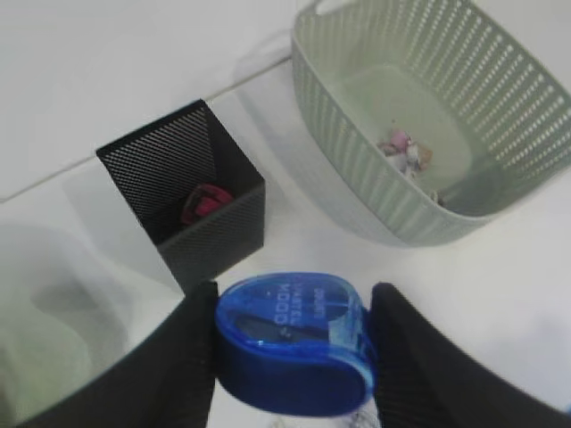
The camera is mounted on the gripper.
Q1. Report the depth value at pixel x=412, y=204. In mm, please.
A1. Approximately 288 millimetres.

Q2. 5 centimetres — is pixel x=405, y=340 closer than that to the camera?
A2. No

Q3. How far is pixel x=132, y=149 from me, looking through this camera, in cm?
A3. Maybe 26.8 centimetres.

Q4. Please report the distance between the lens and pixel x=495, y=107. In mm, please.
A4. 381 millimetres.

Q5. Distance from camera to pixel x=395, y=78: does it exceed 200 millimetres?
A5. Yes

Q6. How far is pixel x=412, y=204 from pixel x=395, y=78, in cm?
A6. Roughly 19.4 centimetres in a straight line.

